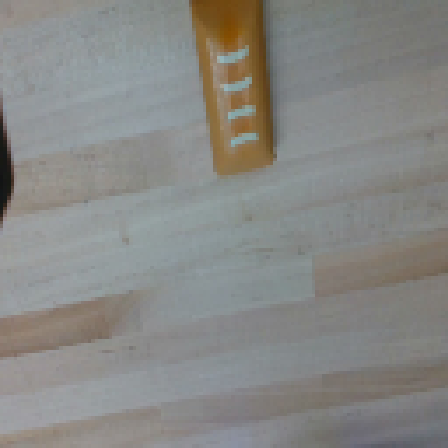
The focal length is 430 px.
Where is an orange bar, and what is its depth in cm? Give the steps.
Position in the image: (232, 92)
Edges: (203, 88), (266, 81)
Apparent size = √((266 - 203)² + (88 - 81)²) = 63 px
True size ≈ 4.4 cm
Distance from the camera = focal length · true size / apparent size = 430 · 4.4 / 63 = 30.0 cm
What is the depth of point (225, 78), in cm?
29.8
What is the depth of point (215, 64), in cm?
29.6
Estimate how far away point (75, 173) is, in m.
0.34
